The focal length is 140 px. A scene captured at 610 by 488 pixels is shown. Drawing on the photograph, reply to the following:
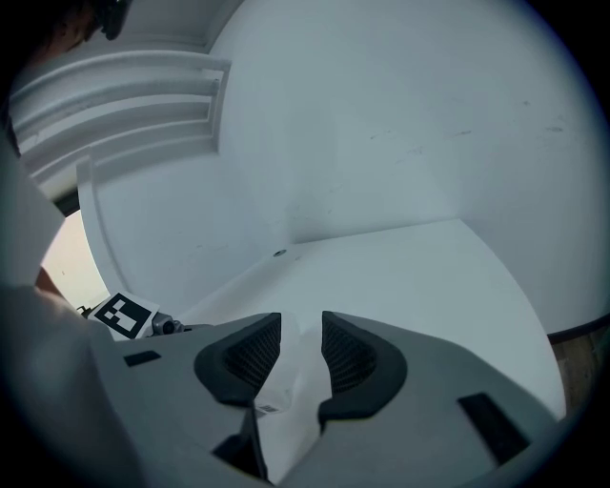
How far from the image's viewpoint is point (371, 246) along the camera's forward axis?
400 mm

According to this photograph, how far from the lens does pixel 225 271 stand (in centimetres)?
92.9

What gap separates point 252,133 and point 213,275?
909 mm

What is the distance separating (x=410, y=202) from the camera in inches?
15.48

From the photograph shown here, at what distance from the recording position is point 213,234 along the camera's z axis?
2.944 ft

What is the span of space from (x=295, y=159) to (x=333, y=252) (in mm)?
425

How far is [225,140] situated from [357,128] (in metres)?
0.897

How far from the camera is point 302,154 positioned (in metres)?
0.548

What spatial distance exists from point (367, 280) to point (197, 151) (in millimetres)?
1308

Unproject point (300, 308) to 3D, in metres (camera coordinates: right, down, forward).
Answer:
(-0.007, 0.135, 0.272)

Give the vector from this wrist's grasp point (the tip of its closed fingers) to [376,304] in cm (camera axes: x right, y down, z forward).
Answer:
(12.6, 5.1, 10.3)

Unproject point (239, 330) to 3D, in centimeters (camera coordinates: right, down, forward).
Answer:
(-3.5, 4.9, 6.8)

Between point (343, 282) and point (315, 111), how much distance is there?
23.27 inches

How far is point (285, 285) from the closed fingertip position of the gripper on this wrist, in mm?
286

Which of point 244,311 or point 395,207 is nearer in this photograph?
point 244,311

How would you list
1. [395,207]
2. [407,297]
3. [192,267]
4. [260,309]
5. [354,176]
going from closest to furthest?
[407,297] < [260,309] < [395,207] < [354,176] < [192,267]

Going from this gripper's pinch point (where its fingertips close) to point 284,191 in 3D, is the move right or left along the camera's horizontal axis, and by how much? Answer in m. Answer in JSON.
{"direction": "left", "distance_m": 0.090}

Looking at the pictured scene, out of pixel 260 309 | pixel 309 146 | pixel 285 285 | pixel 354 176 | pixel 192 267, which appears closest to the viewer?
pixel 260 309

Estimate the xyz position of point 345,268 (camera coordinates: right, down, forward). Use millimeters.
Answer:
(103, 69, 349)

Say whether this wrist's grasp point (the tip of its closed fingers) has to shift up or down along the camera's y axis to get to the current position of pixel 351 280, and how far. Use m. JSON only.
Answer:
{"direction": "down", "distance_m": 0.032}

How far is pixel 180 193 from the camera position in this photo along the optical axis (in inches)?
29.76

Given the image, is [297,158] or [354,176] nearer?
[354,176]

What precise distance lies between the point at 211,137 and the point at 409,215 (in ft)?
4.599

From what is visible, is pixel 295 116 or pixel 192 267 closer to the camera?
pixel 295 116

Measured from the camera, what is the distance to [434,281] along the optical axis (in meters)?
0.191

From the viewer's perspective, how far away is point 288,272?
0.453 meters

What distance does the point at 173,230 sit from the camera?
722mm
